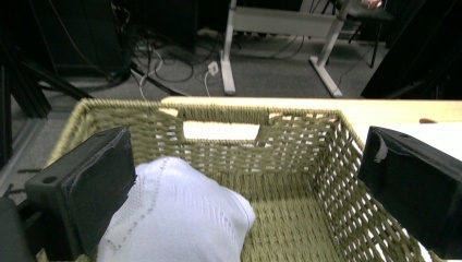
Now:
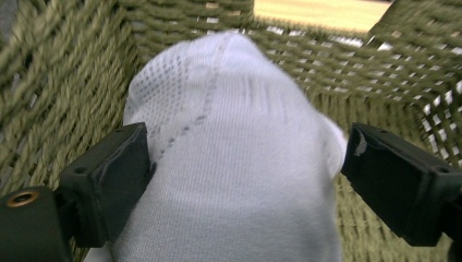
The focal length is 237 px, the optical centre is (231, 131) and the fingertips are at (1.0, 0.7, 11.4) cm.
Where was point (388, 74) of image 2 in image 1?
[279, 158]
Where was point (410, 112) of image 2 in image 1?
[305, 178]
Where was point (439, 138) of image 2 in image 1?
[322, 194]
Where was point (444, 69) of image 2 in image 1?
[308, 152]
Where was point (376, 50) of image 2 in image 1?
[264, 147]
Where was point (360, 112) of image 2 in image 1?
[271, 183]
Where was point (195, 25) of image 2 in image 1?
[151, 147]
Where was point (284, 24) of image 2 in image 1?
[204, 141]
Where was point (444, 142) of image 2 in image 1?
[324, 197]
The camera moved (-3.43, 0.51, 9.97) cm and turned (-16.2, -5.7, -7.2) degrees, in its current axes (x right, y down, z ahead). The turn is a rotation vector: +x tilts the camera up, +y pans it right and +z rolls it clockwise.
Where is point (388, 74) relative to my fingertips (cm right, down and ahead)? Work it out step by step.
Match in image 1: (279, 158)
Lens distortion: small
Corrected for the turn = (279, 158) rotated by (16.2, 5.7, 7.2) degrees = (305, 98)
Shift in x = 305 − 388 = -83 px
Pixels from centre = 305 − 231 = 74 px
Depth = (focal length × move right − pixels from centre × move ahead) ÷ shift = (237 × (-3.43) − 74 × 9.97) ÷ (-83) = (-812.91 − 737.78) ÷ (-83) = -1550.69 ÷ (-83) = 18.7 cm
Right of the camera = (x − centre x) × depth ÷ focal length = (388 − 231) × 18.7 ÷ 237 = 12.4 cm
Down from the camera = (y − centre y) × depth ÷ focal length = (74 − 131) × 18.7 ÷ 237 = -4.5 cm
From the fingertips = (right, down, depth) − fingertips = (12.4, -4.5, 18.7) − (1.0, 0.7, 11.4) = (11.4, -5.2, 7.3) cm
If I closed now, would that point be between the fingertips? no
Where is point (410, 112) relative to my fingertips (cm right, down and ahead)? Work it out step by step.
Match in image 1: (305, 178)
Lens distortion: small
Corrected for the turn = (305, 178) rotated by (16.2, 5.7, 7.2) degrees = (328, 121)
Shift in x = 328 − 410 = -82 px
Pixels from centre = 328 − 231 = 97 px
Depth = (focal length × move right − pixels from centre × move ahead) ÷ shift = (237 × (-3.43) − 97 × 9.97) ÷ (-82) = (-812.91 − 967.09) ÷ (-82) = -1780 ÷ (-82) = 21.7 cm
Right of the camera ≈ 16.6 cm
Down from the camera ≈ -1.7 cm
From the fingertips = (right, down, depth) − fingertips = (16.6, -1.7, 21.7) − (1.0, 0.7, 11.4) = (15.6, -2.4, 10.3) cm
If I closed now, would that point be between the fingertips? no
